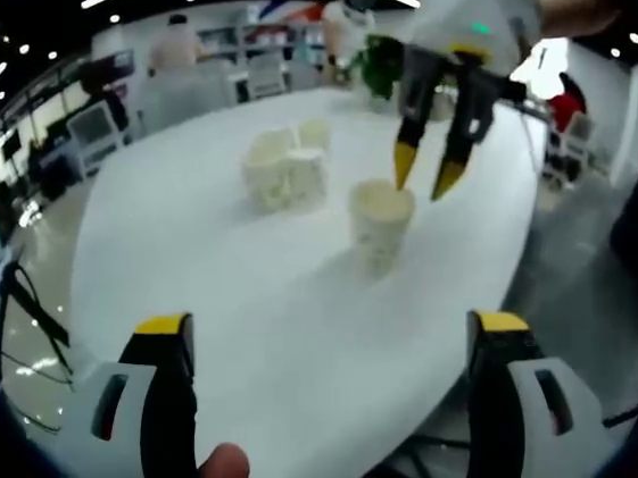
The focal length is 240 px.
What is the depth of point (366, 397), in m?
0.162
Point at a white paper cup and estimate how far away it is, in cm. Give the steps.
Pixel: (315, 128)
Endpoints: (299, 135), (330, 135)
Apparent size = 330 - 299 = 31 px
Physical size ~ 5.9 cm
Distance from the camera = focal length * physical size / apparent size = 240 * 5.9 / 31 = 45.7 cm
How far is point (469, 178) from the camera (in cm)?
45.0
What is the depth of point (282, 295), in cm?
25.3
